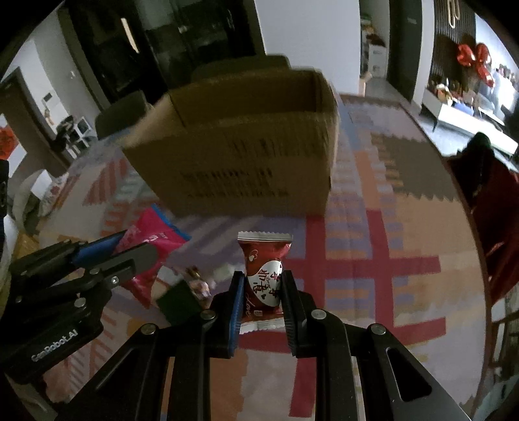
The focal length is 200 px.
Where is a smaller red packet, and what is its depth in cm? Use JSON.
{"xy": [263, 249], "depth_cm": 11.8}
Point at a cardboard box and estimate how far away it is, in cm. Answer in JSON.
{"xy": [249, 142], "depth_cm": 16.4}
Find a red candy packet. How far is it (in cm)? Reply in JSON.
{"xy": [152, 228], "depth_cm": 13.0}
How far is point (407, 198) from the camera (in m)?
0.253
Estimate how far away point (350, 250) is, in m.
0.232
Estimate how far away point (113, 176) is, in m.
0.430
